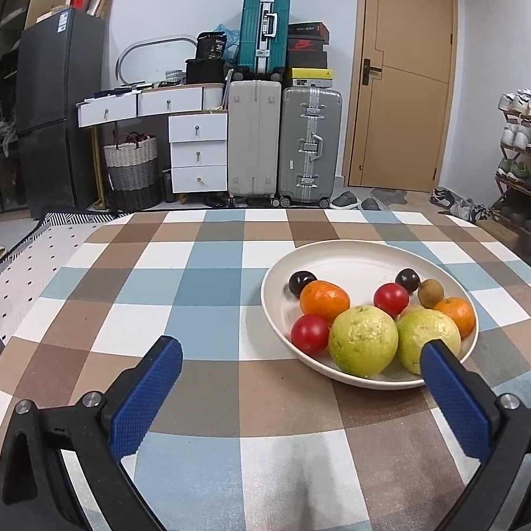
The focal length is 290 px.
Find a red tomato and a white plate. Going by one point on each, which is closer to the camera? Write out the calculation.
Red tomato: pixel (309, 334), depth ≈ 19.2 cm
White plate: pixel (358, 265), depth ≈ 31.5 cm
Depths: 19.2 < 31.5
Answer: red tomato
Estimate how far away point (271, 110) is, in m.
1.41
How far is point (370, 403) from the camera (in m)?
0.17
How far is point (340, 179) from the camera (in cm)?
215.0
